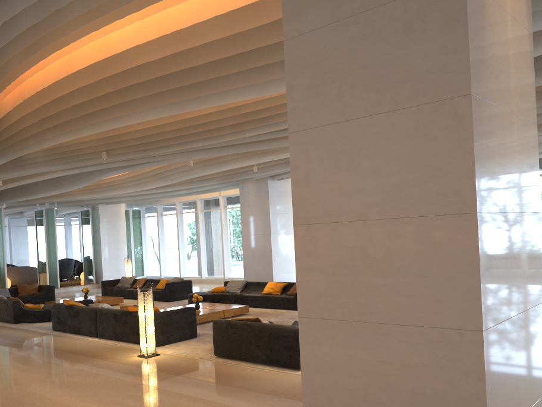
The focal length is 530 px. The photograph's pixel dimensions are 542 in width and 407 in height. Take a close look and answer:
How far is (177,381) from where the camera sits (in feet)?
21.9

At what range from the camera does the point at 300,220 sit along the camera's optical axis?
354 cm

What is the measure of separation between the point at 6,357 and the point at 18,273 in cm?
1505

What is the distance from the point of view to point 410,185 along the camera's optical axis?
301 cm

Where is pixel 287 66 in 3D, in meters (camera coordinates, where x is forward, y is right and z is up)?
(3.63, 0.11, 0.92)

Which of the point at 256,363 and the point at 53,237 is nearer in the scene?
the point at 256,363

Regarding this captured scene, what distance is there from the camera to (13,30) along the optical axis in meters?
4.76

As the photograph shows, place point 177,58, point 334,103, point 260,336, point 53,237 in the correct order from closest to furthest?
1. point 334,103
2. point 177,58
3. point 260,336
4. point 53,237

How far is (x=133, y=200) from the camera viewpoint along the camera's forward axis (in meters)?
21.6

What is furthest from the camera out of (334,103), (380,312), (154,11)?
(154,11)

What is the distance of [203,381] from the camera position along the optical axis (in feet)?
21.6

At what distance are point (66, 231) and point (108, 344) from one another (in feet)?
70.0

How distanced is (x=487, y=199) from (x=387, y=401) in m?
1.32

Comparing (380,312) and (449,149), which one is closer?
(449,149)

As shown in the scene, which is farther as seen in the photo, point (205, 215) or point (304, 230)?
point (205, 215)

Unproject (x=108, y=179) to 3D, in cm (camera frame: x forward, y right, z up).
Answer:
(1718, -523, 77)

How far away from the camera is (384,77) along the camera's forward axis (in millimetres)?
3135

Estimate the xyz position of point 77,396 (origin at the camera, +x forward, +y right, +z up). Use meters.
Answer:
(6.28, -2.35, -2.33)

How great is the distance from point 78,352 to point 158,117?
439 centimetres

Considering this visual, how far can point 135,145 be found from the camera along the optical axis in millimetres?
10261

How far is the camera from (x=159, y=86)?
21.8ft

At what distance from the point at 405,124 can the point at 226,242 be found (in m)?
18.3

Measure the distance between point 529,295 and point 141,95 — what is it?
17.0ft
